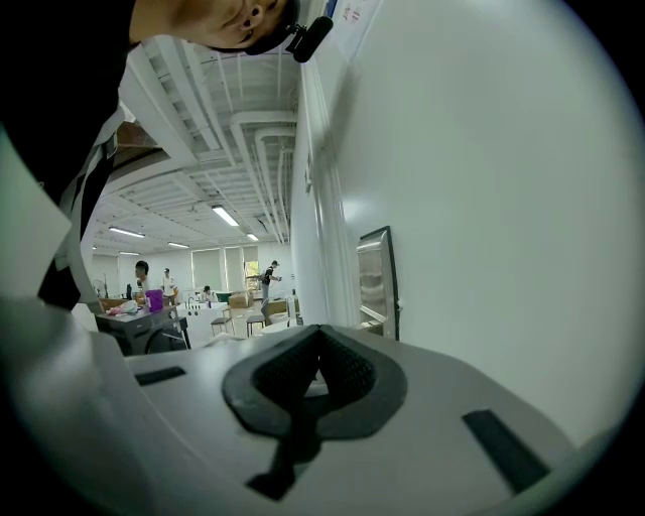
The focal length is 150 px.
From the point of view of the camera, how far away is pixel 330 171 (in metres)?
0.32

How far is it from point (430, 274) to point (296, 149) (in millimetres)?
1288

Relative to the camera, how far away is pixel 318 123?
0.34m

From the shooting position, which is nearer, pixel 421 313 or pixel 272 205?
pixel 421 313

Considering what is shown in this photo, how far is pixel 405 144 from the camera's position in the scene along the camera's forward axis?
4.54 inches

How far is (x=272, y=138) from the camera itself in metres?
1.17

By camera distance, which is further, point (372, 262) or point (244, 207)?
point (244, 207)

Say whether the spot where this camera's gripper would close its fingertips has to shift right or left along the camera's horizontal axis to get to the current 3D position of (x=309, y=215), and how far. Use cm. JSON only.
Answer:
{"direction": "left", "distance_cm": 4.5}

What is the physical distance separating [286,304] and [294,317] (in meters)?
0.42

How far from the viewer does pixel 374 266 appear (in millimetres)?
176

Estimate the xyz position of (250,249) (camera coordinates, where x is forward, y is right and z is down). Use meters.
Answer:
(3.833, -1.893, -0.076)

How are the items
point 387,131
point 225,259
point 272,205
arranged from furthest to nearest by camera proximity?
point 225,259 > point 272,205 > point 387,131

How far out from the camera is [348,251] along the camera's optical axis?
279mm

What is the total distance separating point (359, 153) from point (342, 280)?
0.23m

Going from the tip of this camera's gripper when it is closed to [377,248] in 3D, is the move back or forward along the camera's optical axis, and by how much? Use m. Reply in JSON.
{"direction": "forward", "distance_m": 0.061}

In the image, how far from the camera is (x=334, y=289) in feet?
1.07

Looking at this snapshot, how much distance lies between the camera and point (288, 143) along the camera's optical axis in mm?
1204

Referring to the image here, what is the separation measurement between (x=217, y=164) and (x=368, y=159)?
195.0 centimetres

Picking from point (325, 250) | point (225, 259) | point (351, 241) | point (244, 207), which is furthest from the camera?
point (225, 259)

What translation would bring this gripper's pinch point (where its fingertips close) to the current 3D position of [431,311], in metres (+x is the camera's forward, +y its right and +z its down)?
(0.002, 0.102, -0.002)

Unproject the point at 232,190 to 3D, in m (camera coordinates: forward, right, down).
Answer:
(2.310, -1.546, -1.066)

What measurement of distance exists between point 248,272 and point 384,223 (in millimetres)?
4098

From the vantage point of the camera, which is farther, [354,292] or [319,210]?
[319,210]

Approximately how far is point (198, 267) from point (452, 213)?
4.62m

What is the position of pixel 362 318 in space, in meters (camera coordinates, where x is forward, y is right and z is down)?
(0.207, 0.060, 0.098)

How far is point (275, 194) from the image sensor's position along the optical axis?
2.31 meters

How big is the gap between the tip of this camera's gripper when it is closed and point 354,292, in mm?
174
